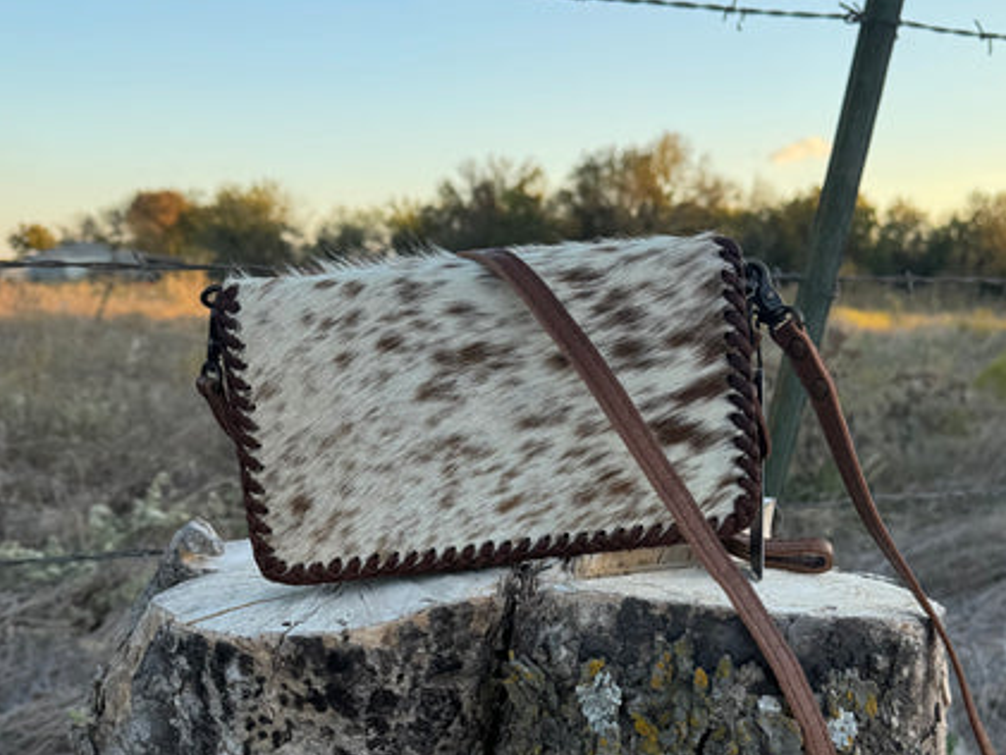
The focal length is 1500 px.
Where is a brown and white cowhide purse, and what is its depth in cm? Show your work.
Pixel: (481, 407)
Opposite edges: (228, 431), (753, 378)
Apparent size = sqrt((753 - 228)^2 + (431 - 378)^2) = 528 px
Real size: about 21.5 cm
Depth = focal length * real size / apparent size = 1500 * 21.5 / 528 = 61.1 cm
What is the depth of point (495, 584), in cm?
58.3
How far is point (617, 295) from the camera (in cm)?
59.6
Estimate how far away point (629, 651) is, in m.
0.55
